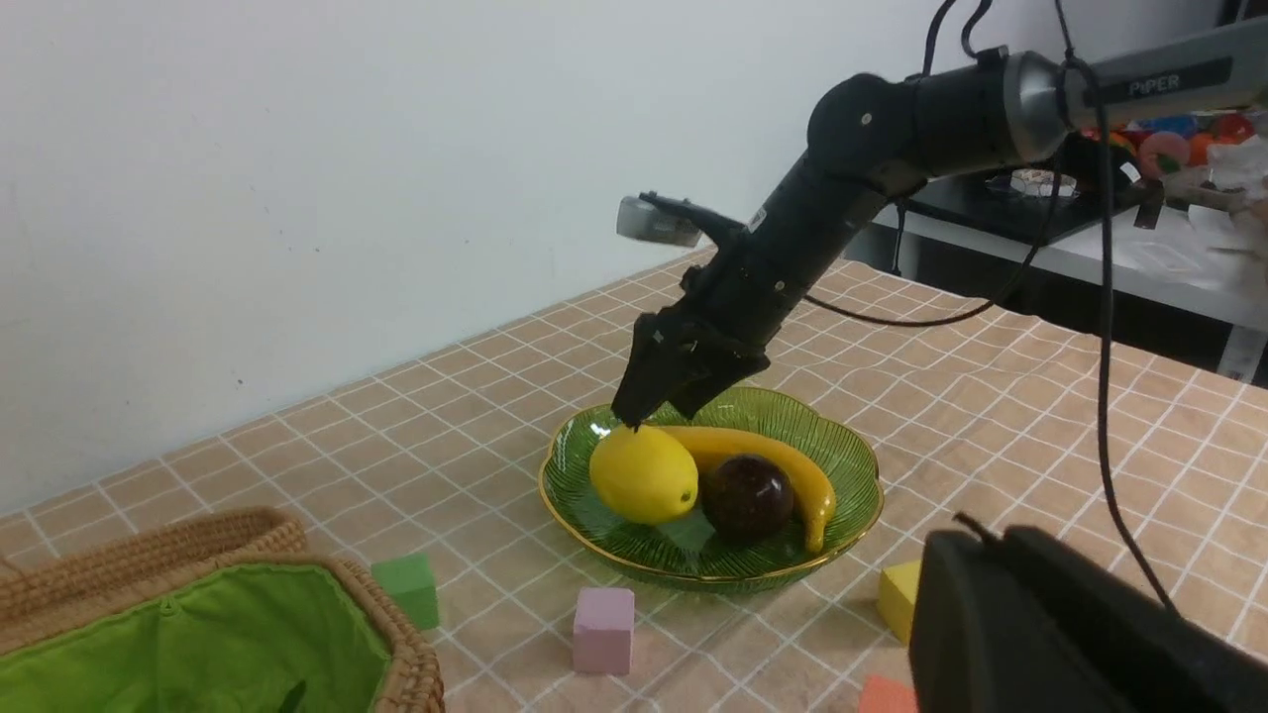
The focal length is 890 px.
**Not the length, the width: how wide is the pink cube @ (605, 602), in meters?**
0.033 metres

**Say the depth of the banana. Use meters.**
0.657 metres

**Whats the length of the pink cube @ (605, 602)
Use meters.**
0.047 metres

